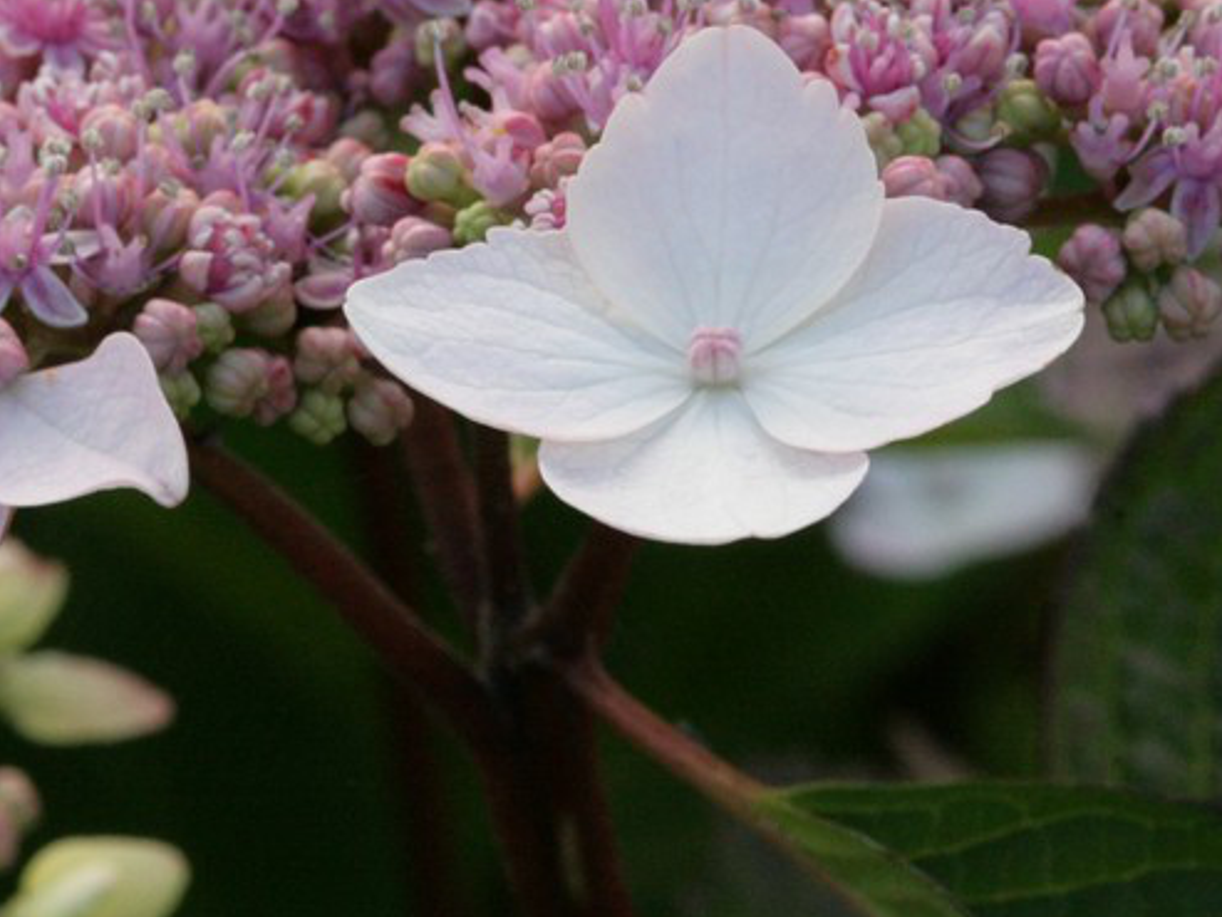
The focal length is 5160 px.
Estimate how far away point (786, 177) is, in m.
0.241
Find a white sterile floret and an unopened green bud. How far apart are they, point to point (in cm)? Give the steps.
White sterile floret: at (725, 308), depth ≈ 24.1 cm
Unopened green bud: at (90, 908), depth ≈ 29.7 cm
Gap in the image plane ≈ 4.7 cm
Depth gap = 29.7 - 24.1 = 5.6 cm
Total distance = √(gap in the image plane² + depth gap²) = √(4.7² + 5.6²) = 7.3 cm
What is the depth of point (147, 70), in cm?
26.0
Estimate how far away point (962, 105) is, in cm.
25.2
